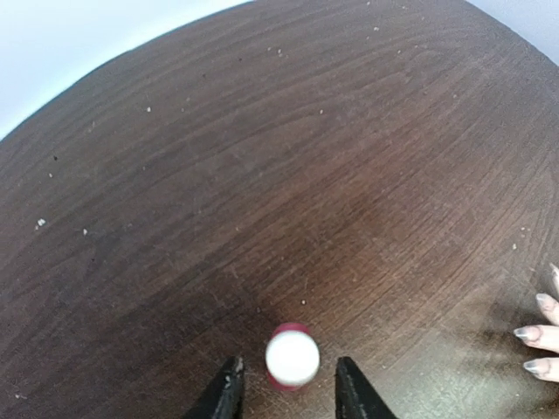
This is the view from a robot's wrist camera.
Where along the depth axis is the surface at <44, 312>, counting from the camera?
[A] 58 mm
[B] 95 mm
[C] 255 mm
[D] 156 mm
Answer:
[D] 156 mm
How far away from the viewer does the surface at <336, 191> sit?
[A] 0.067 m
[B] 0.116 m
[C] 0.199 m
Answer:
[C] 0.199 m
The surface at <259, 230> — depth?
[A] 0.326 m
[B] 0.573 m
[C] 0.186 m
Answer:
[C] 0.186 m
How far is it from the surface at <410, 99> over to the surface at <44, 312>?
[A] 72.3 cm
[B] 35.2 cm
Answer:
[B] 35.2 cm
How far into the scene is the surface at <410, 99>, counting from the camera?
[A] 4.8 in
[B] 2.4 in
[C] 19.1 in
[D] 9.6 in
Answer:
[D] 9.6 in
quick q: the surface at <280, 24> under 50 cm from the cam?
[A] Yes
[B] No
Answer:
[A] Yes
